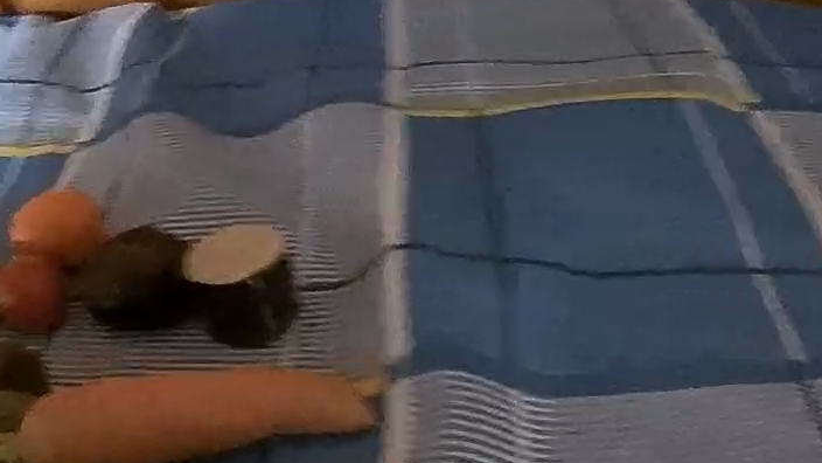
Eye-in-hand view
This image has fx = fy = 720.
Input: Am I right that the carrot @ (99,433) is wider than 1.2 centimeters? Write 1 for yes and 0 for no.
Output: 1
